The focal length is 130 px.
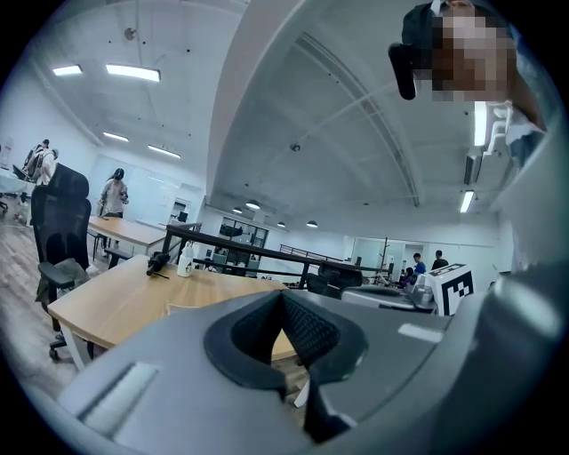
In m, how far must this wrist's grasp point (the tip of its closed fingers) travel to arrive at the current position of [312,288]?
1.056

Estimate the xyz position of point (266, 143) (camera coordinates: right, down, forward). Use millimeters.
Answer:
(-352, -2011, 3138)

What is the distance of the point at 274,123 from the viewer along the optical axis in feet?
8.141

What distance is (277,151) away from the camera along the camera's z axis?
3.350 metres

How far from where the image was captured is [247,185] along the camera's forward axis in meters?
5.423

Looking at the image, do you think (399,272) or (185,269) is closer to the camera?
(185,269)

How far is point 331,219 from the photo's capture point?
17.893 ft

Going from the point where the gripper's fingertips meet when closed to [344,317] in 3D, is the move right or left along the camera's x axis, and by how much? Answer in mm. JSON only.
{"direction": "right", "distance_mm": 26}

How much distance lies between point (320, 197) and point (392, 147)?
3.291 m

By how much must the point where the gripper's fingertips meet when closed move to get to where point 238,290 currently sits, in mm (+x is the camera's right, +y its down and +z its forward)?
(-275, 387, 681)

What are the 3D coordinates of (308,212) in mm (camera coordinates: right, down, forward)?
(1213, -403, 5742)

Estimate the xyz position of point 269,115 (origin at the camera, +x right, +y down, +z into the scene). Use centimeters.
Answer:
(-20.8, -217.9, 230.2)

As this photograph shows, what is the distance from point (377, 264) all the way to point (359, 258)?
28.23 inches

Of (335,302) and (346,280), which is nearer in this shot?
(335,302)

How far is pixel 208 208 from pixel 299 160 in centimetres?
432.0

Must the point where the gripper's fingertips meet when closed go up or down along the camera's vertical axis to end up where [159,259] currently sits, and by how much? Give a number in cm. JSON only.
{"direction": "down", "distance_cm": 17.0}

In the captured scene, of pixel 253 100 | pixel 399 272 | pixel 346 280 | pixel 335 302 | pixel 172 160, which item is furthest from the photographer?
pixel 172 160

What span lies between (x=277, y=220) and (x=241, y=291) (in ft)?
16.889

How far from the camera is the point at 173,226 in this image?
3.101ft

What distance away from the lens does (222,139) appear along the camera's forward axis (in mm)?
1521

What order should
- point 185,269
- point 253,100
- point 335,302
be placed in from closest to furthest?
point 335,302 → point 185,269 → point 253,100

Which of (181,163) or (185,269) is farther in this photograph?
(181,163)

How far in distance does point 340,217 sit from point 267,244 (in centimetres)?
332.5

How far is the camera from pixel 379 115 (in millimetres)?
1505

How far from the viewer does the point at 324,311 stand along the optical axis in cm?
6.8

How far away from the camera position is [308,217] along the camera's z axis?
5.749m

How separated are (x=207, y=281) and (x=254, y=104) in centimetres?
298.8
